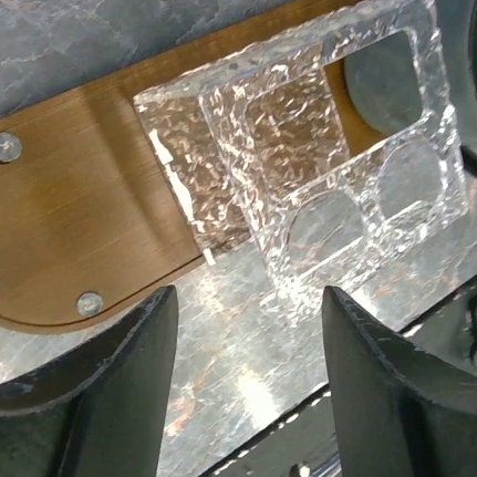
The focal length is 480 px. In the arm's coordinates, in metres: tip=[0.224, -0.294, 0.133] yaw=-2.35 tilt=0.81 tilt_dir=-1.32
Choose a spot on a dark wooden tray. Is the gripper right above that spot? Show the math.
Dark wooden tray: at (55, 227)
Going straight down, the gripper lands at: (155, 240)
Offset right in the image ≈ -0.044 m
Offset up in the image ≈ 0.011 m
Image right, in the arm's axes = (cos(yaw), sin(yaw)) = (cos(-2.35), sin(-2.35)) = (-0.703, -0.711)
Image up, in the arm's axes = (-sin(yaw), cos(yaw)) = (0.711, -0.703)
Move = offset right · image right + offset up · image up = -0.044 · (-0.703, -0.711) + 0.011 · (0.711, -0.703) = (0.039, 0.024) m
New position = tip + move = (0.224, -0.294) + (0.039, 0.024) = (0.263, -0.270) m
Distance to move = √(0.039² + 0.024²) = 0.046 m
Lined up (within 0.02 m)? 0.046 ≥ 0.02, so no
